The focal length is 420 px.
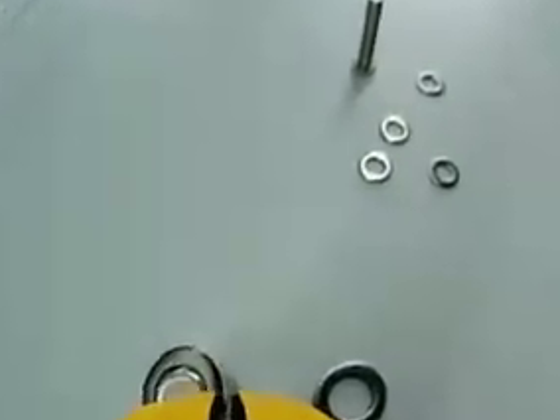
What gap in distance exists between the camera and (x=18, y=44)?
0.289 metres

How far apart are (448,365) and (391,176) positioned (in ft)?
0.353

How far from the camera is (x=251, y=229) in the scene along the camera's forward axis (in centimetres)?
21.8

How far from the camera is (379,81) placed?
0.853 ft

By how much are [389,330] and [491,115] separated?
160 mm

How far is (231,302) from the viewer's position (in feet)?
0.664

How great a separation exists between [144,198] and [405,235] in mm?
145

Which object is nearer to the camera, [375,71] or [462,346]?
[462,346]

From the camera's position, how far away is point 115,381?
0.605ft

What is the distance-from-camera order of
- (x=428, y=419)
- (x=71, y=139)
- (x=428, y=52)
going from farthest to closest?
(x=428, y=52), (x=71, y=139), (x=428, y=419)

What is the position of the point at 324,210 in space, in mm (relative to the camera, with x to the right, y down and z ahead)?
(24, 0, 223)

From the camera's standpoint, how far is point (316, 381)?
7.34 inches

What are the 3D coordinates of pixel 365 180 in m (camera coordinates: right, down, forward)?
(0.048, -0.016, 0.230)

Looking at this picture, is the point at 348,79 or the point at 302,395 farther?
the point at 348,79

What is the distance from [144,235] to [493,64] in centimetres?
27.1

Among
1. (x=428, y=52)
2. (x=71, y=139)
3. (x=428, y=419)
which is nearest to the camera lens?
(x=428, y=419)

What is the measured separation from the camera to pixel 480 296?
20.3cm

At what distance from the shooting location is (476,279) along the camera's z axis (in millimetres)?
206

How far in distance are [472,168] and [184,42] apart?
0.212m

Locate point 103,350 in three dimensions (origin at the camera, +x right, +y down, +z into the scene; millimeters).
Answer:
(-88, 72, 191)

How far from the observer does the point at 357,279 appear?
0.207 meters

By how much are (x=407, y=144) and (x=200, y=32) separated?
166 millimetres

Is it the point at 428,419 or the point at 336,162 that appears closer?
the point at 428,419
